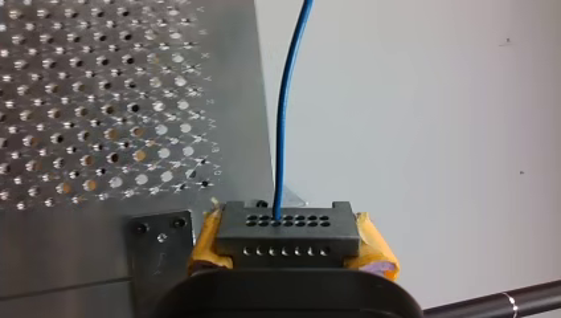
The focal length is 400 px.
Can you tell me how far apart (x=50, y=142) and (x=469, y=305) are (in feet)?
1.419

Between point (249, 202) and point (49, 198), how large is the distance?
0.524ft

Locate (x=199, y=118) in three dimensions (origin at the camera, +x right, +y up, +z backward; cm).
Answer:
(-7.2, 4.5, -34.5)

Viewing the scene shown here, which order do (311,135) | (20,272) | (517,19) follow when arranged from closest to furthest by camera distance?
(20,272), (311,135), (517,19)

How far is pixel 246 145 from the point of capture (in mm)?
353

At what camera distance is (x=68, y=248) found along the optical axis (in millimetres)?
320

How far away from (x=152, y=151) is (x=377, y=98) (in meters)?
0.221

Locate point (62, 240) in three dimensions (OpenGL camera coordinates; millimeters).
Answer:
(-175, -56, -319)

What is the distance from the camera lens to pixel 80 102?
12.78 inches

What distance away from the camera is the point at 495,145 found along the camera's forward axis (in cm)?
42.9

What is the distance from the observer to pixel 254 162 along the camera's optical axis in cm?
35.4

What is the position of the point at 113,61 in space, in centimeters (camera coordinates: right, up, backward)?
(-14.0, 9.0, -33.1)

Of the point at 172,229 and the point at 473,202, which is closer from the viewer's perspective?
the point at 172,229

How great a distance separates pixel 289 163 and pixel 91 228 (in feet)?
0.584

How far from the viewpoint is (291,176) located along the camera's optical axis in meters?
0.381

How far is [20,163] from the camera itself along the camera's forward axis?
31.4 centimetres

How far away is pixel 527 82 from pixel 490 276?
0.705 ft

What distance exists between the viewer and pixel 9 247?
0.311 m

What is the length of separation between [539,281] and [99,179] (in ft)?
1.526

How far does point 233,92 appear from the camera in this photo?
35.2 centimetres

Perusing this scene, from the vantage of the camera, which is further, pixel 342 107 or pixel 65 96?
pixel 342 107

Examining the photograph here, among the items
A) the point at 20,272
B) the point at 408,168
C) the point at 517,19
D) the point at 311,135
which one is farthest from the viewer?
the point at 517,19

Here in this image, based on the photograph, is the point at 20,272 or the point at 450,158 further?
the point at 450,158
